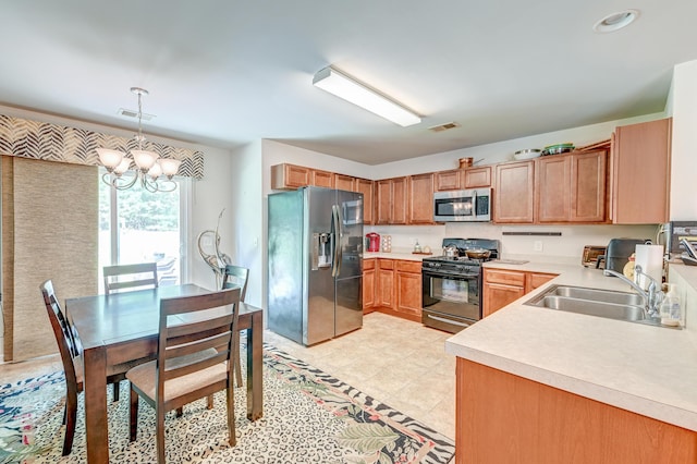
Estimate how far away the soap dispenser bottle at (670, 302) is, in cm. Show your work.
Edge pixels: (669, 283), (672, 326)
Real size ≈ 18.8 cm
Size in pixels = √((672 - 669)² + (326 - 283)²) = 43 px
Focal length ≈ 300 px
Distance = focal length · real size / size in pixels = 300 · 18.8 / 43 = 131.2 cm
